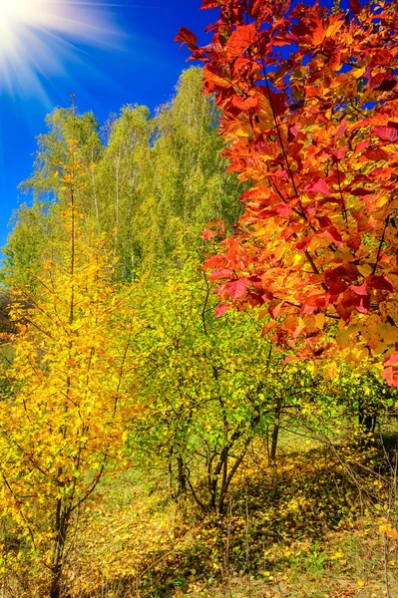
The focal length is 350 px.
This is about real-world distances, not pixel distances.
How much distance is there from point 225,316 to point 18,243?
25186 millimetres

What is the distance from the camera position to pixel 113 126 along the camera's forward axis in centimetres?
2508

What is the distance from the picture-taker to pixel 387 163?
4.69 feet

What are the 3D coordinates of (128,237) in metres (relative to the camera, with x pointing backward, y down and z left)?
(-21.02, -3.65, 4.21)

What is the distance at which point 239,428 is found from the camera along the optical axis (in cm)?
491

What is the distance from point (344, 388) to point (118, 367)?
3.29m

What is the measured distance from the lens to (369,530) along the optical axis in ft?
16.3

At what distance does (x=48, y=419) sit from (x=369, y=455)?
699 centimetres

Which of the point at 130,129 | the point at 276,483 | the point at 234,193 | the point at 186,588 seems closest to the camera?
the point at 186,588

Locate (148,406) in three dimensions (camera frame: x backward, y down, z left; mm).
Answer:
(-4859, 1475, 700)

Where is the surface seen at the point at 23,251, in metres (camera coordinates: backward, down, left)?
(-26.34, -3.53, 13.10)

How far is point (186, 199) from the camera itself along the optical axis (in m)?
18.4

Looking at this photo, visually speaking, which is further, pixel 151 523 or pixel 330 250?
pixel 151 523

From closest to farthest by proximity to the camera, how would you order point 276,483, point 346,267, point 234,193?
1. point 346,267
2. point 276,483
3. point 234,193

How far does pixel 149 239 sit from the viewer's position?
62.1ft

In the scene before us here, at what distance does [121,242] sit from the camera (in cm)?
2081

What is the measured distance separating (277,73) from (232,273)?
827mm

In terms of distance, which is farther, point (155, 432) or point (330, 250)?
point (155, 432)

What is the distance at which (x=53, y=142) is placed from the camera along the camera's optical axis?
22703 millimetres

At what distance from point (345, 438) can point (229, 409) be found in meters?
6.52

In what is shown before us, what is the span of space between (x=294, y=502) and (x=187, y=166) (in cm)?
1712

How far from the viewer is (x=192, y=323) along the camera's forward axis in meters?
5.28
